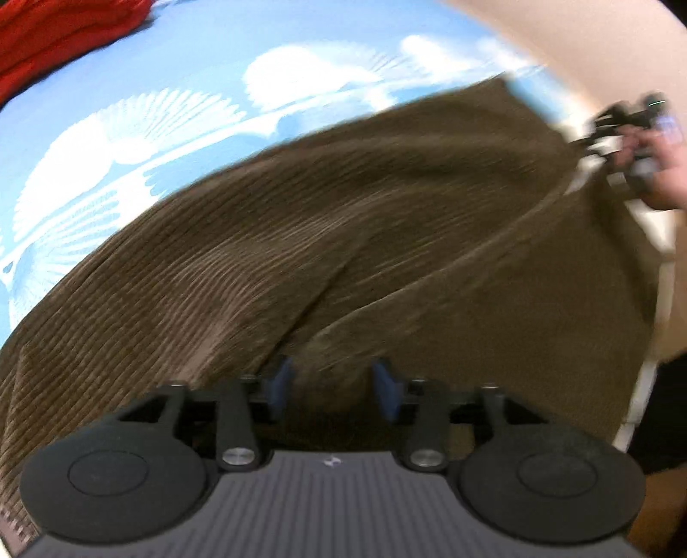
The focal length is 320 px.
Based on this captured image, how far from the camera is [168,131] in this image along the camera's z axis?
0.262 meters

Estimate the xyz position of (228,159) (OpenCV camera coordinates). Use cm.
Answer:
(-9.5, -11.4, 25.8)

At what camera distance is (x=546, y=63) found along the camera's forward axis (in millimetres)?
599

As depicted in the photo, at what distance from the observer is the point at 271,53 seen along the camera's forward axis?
352 millimetres

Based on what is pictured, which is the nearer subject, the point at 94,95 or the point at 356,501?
the point at 356,501

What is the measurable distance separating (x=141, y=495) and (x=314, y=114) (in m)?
0.343

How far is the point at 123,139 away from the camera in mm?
249

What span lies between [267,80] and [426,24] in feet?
1.687

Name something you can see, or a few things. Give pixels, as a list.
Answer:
- pants [458, 300]

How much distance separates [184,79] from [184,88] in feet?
0.082

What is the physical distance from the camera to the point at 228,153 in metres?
0.262

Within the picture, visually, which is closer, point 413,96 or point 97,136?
point 97,136

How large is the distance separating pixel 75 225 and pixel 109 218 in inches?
1.45

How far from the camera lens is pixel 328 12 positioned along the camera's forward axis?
0.465 metres

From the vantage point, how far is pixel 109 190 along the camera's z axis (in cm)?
22.3

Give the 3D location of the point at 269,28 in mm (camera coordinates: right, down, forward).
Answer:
(-108, -425, 391)

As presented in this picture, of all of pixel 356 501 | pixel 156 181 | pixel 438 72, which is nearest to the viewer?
pixel 356 501

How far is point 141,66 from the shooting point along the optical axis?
0.308 meters
